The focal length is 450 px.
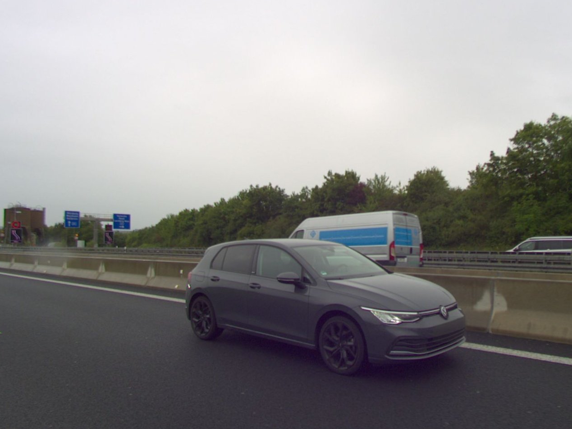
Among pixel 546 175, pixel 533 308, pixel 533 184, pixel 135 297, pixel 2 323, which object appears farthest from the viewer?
pixel 533 184

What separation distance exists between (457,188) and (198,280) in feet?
177

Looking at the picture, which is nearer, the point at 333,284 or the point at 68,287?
the point at 333,284

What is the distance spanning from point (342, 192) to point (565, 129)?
29732 millimetres

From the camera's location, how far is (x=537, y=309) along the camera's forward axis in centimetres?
616

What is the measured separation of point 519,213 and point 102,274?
38105mm

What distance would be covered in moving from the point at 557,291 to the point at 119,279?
43.4 feet

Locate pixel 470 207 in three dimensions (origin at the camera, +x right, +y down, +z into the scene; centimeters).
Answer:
(2095, -83, 4936)

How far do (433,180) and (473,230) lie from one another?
45.8 meters

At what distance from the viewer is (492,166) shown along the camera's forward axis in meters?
48.9

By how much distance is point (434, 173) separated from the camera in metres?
60.7

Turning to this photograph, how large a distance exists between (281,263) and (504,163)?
44921 millimetres

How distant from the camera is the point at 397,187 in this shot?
64590 mm

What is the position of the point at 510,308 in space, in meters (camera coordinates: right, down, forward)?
(3.34, 1.36, 6.38)

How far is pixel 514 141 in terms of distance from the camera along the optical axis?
150 feet

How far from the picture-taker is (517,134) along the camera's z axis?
4712cm

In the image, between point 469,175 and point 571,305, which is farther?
point 469,175

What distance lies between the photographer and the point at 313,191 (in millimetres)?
70596

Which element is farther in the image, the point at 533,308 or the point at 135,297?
the point at 135,297

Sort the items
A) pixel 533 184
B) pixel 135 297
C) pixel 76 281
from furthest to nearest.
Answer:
pixel 533 184 > pixel 76 281 > pixel 135 297

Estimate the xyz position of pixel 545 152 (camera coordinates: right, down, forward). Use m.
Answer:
(28.89, -6.76, 48.03)

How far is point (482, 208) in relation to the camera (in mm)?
47946

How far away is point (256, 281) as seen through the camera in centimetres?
580
